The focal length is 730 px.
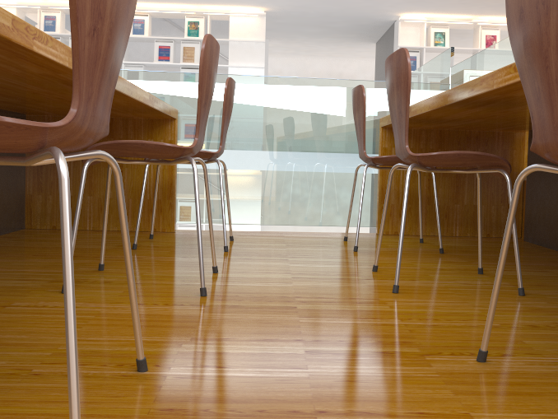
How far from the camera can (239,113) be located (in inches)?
147

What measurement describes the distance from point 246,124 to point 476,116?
1333mm

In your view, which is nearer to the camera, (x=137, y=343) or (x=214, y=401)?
(x=214, y=401)

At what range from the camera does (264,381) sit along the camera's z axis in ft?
3.90

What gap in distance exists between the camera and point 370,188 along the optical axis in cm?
382

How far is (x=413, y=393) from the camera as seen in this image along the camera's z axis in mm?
1137

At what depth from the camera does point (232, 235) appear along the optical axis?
330 cm

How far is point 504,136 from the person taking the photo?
3.76 meters

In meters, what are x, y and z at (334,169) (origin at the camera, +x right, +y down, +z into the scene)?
(0.29, -0.21, 3.80)

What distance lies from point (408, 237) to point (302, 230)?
10141mm

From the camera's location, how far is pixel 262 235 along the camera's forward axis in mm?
3610

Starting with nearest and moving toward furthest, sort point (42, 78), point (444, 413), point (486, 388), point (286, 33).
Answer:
1. point (444, 413)
2. point (486, 388)
3. point (42, 78)
4. point (286, 33)

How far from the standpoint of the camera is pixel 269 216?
3.78 m

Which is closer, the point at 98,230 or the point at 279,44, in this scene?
the point at 98,230

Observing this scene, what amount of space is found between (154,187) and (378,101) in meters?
1.23

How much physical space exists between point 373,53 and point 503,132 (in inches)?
369

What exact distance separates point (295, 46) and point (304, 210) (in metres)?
8.92

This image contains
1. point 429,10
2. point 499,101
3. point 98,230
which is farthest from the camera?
point 429,10

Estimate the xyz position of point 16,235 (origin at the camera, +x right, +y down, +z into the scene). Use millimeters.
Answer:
(-1180, 114, 3316)

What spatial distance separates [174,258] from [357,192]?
142 centimetres

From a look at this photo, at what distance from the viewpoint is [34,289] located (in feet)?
6.46

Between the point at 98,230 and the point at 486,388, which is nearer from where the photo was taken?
the point at 486,388

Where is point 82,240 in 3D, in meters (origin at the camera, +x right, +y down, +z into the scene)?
(-0.84, 0.13, 3.16)
